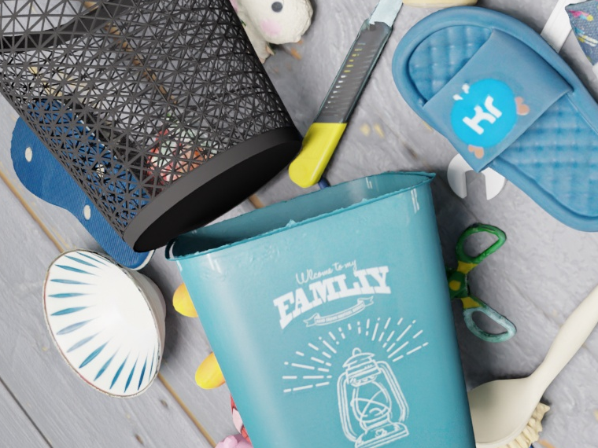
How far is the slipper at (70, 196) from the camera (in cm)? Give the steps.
Opposite edges: (11, 137), (141, 269)
Real span parallel to the image plane ≈ 19.9 cm
Span in the image = sqrt((141 - 11)^2 + (269 - 137)^2) = 185 px
Focal length ≈ 720 px
Depth = focal length * real span / span in the image = 720 * 19.9 / 185 = 77.4 cm
